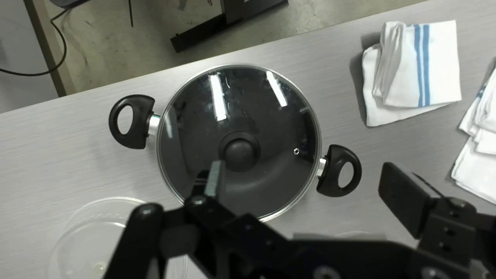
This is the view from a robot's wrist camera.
In this gripper camera view, is the smaller blue-striped cloth @ [417, 78] narrow enough to fit between fingers that open to 30 cm?
A) Yes
B) No
A
Compared with the lid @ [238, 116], which side is the smaller blue-striped cloth @ [417, 78] on in the image, left or right?
A) right
B) left
A
